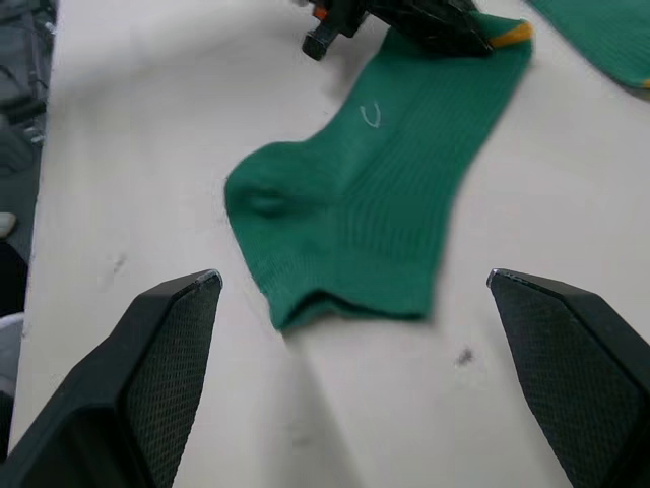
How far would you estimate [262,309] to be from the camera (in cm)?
14.8

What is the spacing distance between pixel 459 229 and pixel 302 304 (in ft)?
0.22

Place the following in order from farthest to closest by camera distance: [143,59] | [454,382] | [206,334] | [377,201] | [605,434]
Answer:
[143,59], [377,201], [454,382], [206,334], [605,434]

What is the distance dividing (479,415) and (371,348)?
38 millimetres

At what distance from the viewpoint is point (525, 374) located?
8.7 cm

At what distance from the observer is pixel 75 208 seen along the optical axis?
0.19m

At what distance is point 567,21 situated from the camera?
21.6cm

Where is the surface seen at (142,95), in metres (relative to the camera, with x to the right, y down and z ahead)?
(-0.111, -0.089, 0.239)

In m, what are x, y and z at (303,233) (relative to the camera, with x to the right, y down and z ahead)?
(-0.009, -0.003, 0.160)

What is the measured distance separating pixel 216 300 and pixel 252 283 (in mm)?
55

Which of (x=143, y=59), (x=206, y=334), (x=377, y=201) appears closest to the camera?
(x=206, y=334)

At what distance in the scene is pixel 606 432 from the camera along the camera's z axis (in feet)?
0.21

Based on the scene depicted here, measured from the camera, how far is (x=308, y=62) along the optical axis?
0.757 ft

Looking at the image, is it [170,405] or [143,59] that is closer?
[170,405]

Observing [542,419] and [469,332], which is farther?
[469,332]

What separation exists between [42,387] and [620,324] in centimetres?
17.8

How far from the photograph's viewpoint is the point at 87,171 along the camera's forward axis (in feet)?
0.68

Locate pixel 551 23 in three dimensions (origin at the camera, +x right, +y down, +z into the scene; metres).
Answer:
(0.128, -0.122, 0.219)

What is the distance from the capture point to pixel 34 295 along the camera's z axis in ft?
0.55

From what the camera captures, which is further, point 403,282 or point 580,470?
point 403,282

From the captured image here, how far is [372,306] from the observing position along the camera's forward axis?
5.43 inches

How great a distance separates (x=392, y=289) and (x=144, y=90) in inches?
7.89

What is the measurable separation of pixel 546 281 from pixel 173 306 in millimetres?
78
